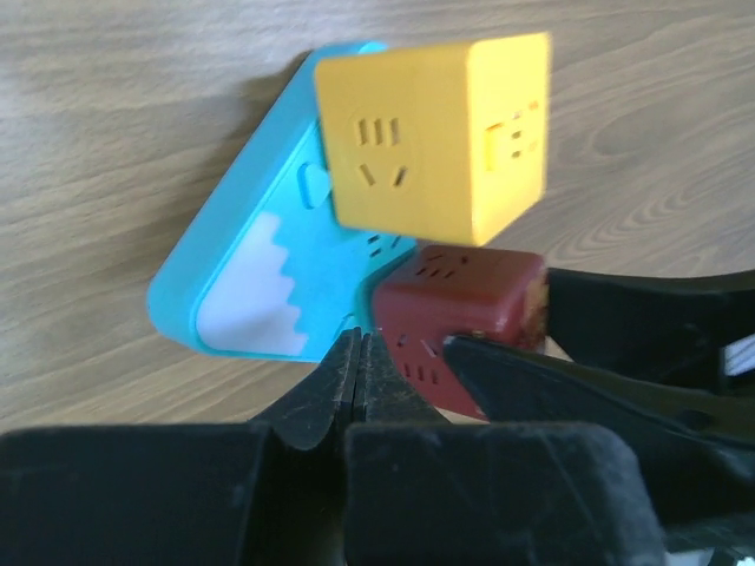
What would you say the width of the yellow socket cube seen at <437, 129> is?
That'd be about 74 mm.
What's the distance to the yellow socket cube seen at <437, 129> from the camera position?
Its depth is about 129 mm.
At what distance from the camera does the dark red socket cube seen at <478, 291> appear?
Maybe 171 mm.
